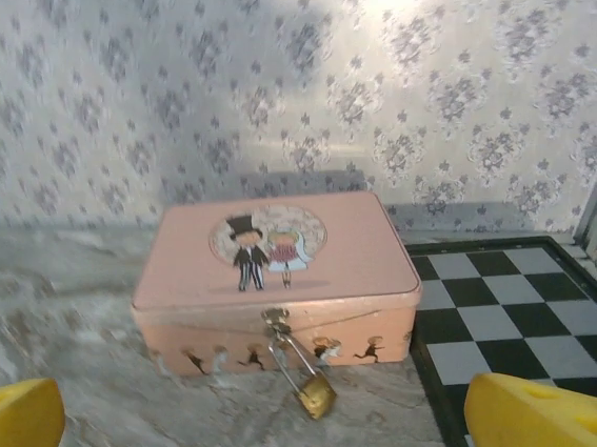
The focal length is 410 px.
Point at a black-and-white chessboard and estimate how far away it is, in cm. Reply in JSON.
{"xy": [509, 304], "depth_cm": 36.8}
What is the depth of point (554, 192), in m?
0.520
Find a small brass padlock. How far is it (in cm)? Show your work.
Location: (317, 395)
Endpoints: (266, 310), (326, 412)
Span in pixels = sqrt((326 - 266)^2 + (412 - 310)^2) = 118 px
True span: about 9.7 cm
Distance from the camera = focal length * true span / span in pixels = 410 * 9.7 / 118 = 33.7 cm
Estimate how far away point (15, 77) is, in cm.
53.2
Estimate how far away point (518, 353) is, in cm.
32.4
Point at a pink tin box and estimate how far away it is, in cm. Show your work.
Location: (324, 259)
Endpoints: (134, 294), (416, 273)
Span in pixels = sqrt((416 - 134)^2 + (294 - 273)^2) = 283 px
True span: about 24.0 cm
Distance from the camera = focal length * true span / span in pixels = 410 * 24.0 / 283 = 34.8 cm
